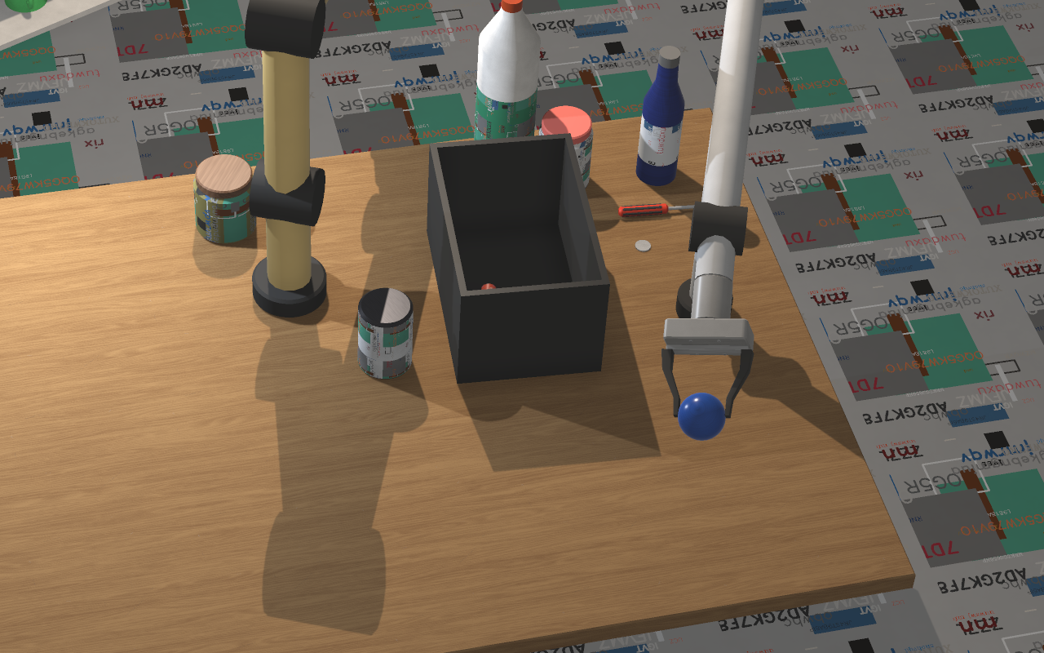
How far away does the screwdriver at pixel [648, 210] sit from the point where this was shot (feet)? Answer: 12.4
Based on this photo, what's the distance between the ball at pixel [701, 416] and the screwdriver at pixel [648, 210] (feet)? Answer: 2.6
Along the viewing direction, how far away is the ball at pixel [701, 416] (feet)? Answer: 10.0
